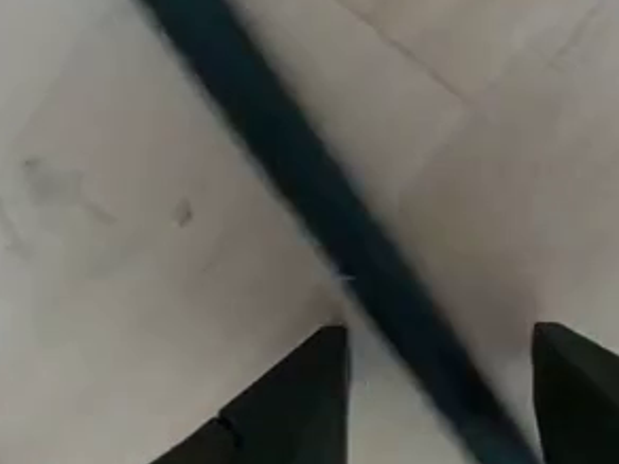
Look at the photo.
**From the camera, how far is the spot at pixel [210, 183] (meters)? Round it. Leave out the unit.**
0.10

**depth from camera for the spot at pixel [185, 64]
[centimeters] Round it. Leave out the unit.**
9

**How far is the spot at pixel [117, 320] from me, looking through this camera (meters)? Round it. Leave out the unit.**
0.10

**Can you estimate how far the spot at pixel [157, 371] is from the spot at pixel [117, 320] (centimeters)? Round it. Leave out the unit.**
1

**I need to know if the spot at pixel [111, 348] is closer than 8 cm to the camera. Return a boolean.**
False

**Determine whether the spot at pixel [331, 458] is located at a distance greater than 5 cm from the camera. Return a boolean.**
True

